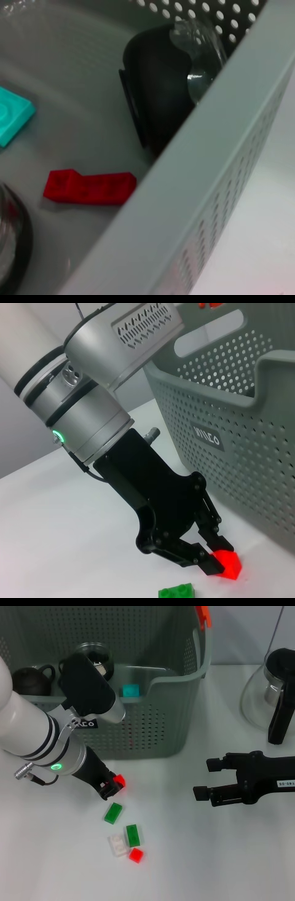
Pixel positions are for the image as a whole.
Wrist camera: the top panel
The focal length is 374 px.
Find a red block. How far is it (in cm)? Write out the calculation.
Position in the image: (89, 186)
Endpoints: (89, 205), (90, 175)
Size in pixels = √((90 - 89)² + (205 - 175)²) = 30 px
Physical size ≈ 1.6 cm
Distance = focal length × physical size / size in pixels = 374 × 1.6 / 30 = 19.9 cm
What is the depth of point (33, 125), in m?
0.241
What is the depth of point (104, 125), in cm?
24.0
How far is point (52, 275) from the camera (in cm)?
20.0
